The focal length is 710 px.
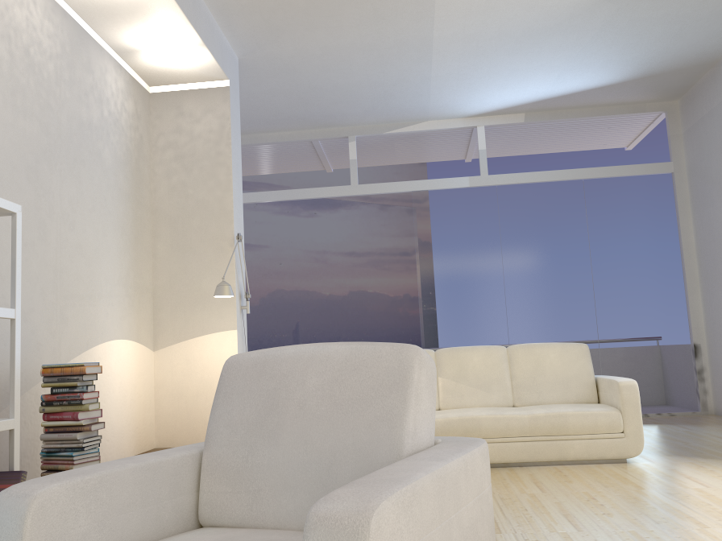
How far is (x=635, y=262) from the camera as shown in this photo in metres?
8.23

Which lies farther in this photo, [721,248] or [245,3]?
[721,248]

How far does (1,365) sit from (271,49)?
12.4 feet

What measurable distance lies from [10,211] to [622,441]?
4092 millimetres

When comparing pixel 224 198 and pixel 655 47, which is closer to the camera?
pixel 224 198

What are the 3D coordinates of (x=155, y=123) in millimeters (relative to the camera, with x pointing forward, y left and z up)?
(6115, 1771, 1269)

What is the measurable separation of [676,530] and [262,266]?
35.0 ft

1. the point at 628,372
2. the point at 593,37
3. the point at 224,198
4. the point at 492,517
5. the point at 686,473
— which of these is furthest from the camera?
the point at 628,372

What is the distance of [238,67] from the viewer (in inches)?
264

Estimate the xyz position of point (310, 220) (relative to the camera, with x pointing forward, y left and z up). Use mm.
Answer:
(14033, 993, 975)

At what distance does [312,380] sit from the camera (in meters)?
1.94

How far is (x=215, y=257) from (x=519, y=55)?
11.3 feet

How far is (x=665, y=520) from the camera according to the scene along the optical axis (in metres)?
3.33

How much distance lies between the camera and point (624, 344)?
8.13m

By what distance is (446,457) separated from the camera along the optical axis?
1.63m

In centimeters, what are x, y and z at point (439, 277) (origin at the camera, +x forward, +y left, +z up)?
(838, -92, -8)

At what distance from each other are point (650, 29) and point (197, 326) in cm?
475

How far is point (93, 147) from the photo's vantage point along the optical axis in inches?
196

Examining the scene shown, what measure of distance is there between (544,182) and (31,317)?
6097 mm

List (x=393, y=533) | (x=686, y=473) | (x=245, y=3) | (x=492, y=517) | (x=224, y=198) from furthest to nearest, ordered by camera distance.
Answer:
(x=224, y=198) > (x=245, y=3) > (x=686, y=473) > (x=492, y=517) > (x=393, y=533)

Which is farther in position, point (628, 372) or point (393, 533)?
point (628, 372)

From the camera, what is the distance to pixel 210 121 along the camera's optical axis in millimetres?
6079

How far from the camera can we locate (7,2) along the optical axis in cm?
396
